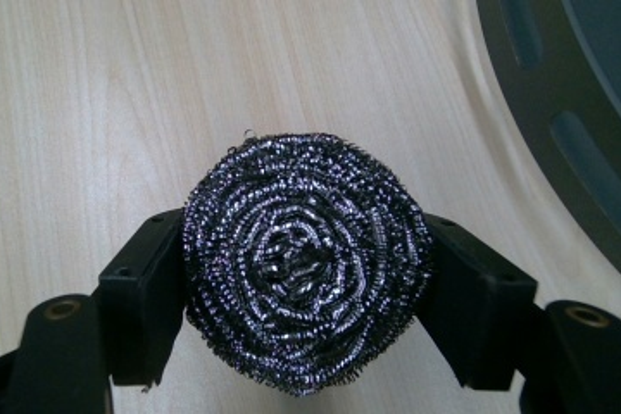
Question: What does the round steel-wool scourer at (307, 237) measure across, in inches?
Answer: ~1.9 inches

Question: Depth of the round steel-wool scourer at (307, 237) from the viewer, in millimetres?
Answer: ~66 millimetres

